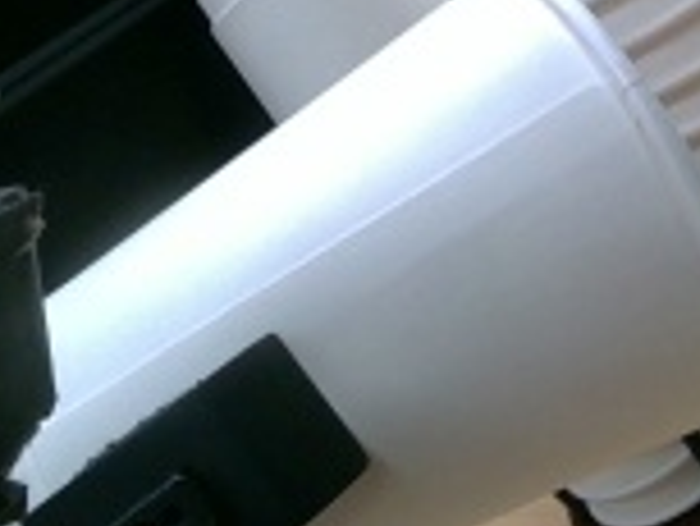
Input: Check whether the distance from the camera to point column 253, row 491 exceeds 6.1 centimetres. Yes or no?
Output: yes
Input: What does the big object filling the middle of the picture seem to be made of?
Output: It seems to be made of smooth paper or plastic.
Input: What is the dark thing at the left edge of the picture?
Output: probably part of the gripper
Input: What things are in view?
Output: large white rounded object, black gripper parts, another pale object behind, ridged cream surface, small white and black object
